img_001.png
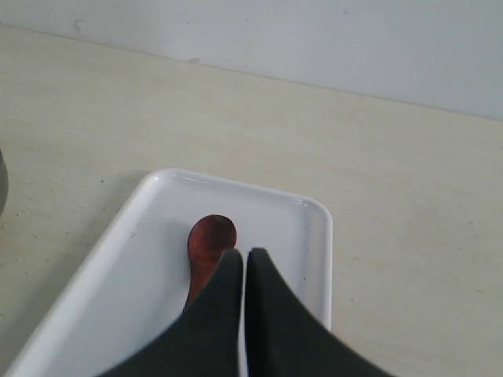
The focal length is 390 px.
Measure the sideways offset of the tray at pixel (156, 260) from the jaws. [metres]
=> Left 0.08 m.
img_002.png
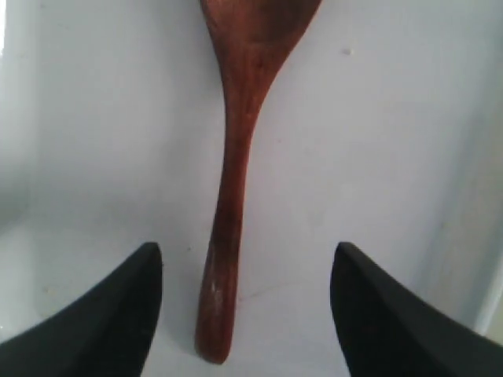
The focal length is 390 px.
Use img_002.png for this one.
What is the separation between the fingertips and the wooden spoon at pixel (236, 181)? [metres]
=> Roughly 0.03 m.
